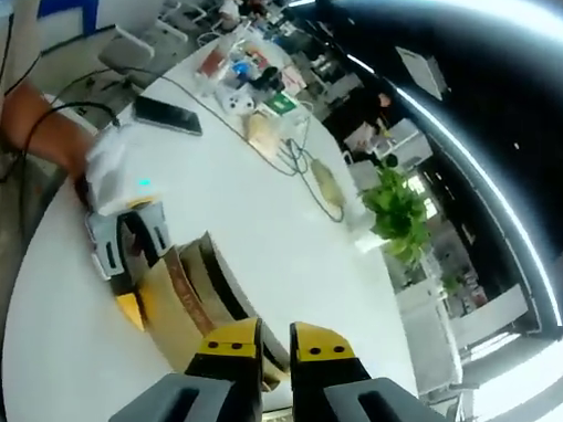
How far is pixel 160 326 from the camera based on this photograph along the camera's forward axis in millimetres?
188

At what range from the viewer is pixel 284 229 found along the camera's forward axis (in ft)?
1.814

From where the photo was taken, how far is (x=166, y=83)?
0.476 metres

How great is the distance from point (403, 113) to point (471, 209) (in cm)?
287.7

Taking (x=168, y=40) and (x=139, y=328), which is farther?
(x=168, y=40)

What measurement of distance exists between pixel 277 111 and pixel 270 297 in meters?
0.574

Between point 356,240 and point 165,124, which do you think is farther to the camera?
point 356,240

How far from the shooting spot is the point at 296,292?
46.2cm

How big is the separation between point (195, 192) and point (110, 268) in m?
0.225

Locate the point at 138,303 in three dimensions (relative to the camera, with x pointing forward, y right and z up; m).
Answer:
(0.198, -0.148, -0.096)

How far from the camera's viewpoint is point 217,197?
1.406ft

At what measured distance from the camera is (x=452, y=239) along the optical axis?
4.693 meters

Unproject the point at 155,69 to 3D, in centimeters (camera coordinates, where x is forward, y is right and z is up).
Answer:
(158.8, -112.3, 125.9)

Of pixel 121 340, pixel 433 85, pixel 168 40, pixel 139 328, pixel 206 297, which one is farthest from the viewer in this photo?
pixel 433 85

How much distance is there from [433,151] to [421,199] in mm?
5156

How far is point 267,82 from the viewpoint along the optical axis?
900mm

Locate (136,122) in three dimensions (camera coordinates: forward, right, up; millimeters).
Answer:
(350, -266, 162)

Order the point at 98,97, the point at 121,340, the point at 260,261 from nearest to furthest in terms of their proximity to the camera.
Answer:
the point at 121,340 → the point at 260,261 → the point at 98,97

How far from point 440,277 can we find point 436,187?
2806 mm

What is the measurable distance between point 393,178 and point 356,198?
1.744 feet

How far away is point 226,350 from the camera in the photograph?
7.6 cm

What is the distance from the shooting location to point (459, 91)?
2454mm

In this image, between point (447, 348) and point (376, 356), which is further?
point (447, 348)
